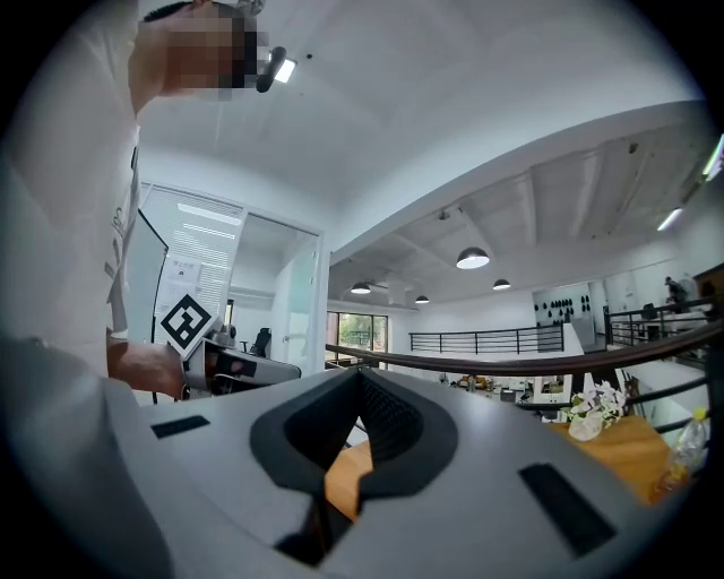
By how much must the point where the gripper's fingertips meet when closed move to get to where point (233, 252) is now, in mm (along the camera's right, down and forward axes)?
(-1244, -377, 1296)

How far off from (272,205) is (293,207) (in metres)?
0.268

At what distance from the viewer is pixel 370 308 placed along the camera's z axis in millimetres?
6773

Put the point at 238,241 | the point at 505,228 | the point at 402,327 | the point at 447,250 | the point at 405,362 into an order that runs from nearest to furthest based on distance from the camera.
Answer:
the point at 405,362 → the point at 238,241 → the point at 505,228 → the point at 447,250 → the point at 402,327

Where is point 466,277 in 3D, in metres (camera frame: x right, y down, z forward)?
(3.810, -0.318, 5.722)

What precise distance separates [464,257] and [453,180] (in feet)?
5.335

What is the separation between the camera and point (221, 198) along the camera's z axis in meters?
1.355

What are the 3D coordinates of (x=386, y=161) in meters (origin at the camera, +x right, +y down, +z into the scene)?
(0.269, -1.457, 1.717)

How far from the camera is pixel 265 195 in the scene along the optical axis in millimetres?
1718

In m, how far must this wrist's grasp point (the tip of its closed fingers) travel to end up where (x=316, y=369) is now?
1.891

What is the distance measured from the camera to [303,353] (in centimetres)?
185.1

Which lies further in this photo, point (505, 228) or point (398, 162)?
point (505, 228)

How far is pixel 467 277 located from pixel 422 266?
179.8 centimetres

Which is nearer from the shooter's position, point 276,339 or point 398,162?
point 398,162

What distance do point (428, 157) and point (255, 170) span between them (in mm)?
1986

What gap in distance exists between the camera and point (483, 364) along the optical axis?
76.1 cm

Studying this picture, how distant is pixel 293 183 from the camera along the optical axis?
6.488ft

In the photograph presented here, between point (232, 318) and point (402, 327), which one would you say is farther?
point (402, 327)

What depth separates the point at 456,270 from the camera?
5.818 metres

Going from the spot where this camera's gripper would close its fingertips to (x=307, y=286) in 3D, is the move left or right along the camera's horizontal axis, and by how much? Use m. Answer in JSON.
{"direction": "left", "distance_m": 0.693}

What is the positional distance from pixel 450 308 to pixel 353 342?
4147 millimetres

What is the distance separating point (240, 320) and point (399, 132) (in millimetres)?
4982

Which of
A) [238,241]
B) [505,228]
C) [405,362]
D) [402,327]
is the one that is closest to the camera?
[405,362]

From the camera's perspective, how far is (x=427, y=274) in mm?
6341

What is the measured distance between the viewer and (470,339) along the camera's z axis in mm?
5645

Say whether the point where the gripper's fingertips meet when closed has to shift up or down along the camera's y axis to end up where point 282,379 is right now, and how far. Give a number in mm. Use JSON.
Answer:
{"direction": "down", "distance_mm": 57}

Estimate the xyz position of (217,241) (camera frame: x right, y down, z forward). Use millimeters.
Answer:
(-1395, -431, 1319)
